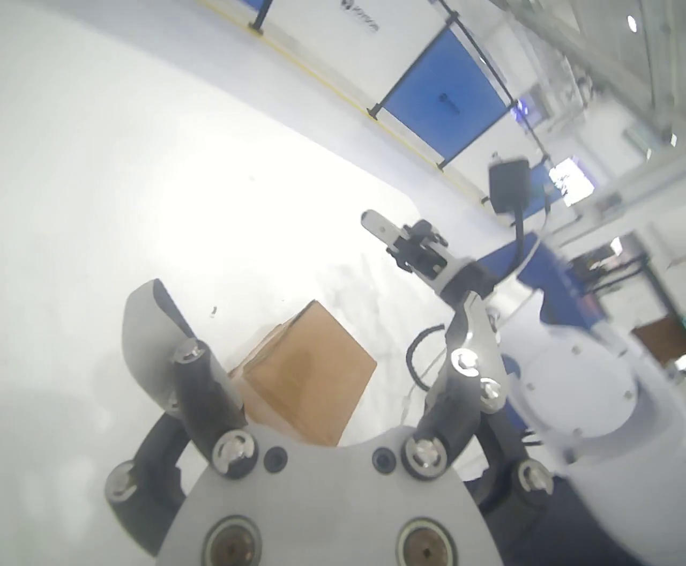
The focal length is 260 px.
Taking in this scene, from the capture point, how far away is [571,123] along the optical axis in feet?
15.319

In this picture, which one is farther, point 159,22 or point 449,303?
point 159,22

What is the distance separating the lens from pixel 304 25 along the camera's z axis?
2.281m

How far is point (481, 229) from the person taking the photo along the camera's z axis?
13.207 ft

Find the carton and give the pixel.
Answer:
[313,370]

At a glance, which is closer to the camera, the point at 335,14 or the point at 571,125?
the point at 335,14

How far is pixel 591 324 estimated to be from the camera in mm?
513

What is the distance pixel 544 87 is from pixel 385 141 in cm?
391.5

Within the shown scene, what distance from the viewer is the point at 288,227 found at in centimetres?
35.5

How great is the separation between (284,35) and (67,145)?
310.1cm

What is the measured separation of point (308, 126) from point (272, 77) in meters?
0.512

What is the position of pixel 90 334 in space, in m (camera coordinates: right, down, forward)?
(-0.175, 0.037, 0.176)

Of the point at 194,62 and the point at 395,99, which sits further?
the point at 395,99

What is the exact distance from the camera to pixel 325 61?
2.563m

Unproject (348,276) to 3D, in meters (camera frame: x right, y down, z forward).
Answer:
(0.024, -0.010, 0.386)

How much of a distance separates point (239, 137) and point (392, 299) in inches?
13.71

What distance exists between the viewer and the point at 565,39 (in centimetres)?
354.9

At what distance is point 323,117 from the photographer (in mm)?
2251
